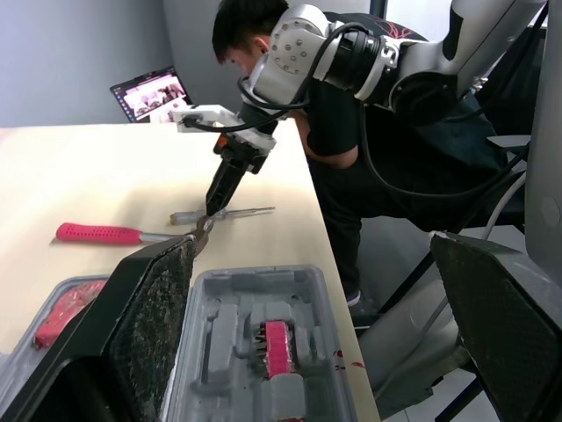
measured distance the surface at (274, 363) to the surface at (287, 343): 0.8 inches
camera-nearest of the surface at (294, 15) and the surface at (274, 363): the surface at (274, 363)
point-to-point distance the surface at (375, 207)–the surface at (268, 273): 24.4 inches
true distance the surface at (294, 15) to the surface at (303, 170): 9.5 inches
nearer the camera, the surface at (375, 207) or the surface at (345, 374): the surface at (345, 374)
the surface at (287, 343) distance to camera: 10.1 inches
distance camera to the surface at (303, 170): 20.4 inches
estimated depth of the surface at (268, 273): 12.4 inches
